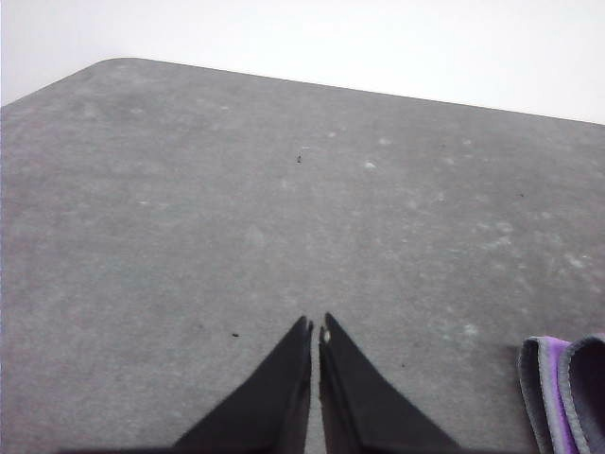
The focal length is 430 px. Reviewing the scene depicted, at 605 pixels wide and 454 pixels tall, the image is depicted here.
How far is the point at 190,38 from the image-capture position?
0.681 meters

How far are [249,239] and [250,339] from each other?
100mm

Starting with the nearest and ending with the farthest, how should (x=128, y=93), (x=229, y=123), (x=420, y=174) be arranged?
1. (x=420, y=174)
2. (x=229, y=123)
3. (x=128, y=93)

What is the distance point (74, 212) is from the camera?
34.2 centimetres

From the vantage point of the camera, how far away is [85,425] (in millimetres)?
205

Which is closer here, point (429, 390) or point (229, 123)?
point (429, 390)

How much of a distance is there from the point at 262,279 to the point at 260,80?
469 millimetres

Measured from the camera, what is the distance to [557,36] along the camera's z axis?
63.6 centimetres

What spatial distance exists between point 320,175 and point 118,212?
195 millimetres

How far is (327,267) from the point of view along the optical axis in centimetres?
32.4

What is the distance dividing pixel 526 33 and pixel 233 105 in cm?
44.2

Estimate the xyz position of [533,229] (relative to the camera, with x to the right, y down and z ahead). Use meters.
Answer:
(0.205, 0.003, 0.404)

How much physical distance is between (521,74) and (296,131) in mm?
388

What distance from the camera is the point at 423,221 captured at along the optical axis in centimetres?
39.4

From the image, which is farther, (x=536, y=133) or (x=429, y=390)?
(x=536, y=133)

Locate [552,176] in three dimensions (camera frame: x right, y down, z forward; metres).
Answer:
(0.280, -0.059, 0.509)

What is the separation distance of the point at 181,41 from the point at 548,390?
68.4 centimetres

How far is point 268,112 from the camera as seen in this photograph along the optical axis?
0.578 meters

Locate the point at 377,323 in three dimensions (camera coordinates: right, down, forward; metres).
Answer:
(0.041, 0.064, 0.282)

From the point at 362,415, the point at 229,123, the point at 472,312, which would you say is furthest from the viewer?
the point at 229,123

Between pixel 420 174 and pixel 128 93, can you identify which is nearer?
pixel 420 174

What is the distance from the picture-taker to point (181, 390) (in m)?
0.227

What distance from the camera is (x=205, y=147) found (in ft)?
1.527
